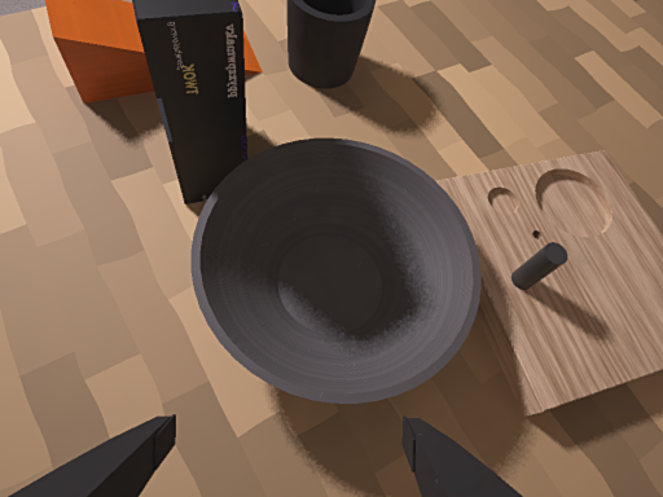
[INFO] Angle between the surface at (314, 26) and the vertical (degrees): 2
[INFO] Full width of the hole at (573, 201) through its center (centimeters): 4.6
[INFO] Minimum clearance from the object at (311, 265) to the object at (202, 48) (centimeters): 0.5
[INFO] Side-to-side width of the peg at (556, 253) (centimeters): 1.1
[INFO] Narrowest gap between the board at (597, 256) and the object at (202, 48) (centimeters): 10.1
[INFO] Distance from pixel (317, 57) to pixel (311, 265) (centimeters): 12.8
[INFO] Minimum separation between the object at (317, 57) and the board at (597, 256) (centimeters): 9.4
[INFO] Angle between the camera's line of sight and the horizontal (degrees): 62
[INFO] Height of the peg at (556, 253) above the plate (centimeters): 3.0
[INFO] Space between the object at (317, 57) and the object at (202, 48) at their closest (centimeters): 5.0
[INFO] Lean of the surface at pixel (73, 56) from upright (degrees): 0
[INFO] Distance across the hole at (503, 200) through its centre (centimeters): 1.8
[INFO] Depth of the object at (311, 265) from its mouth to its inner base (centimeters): 3.5
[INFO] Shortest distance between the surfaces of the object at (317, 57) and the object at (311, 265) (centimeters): 7.1
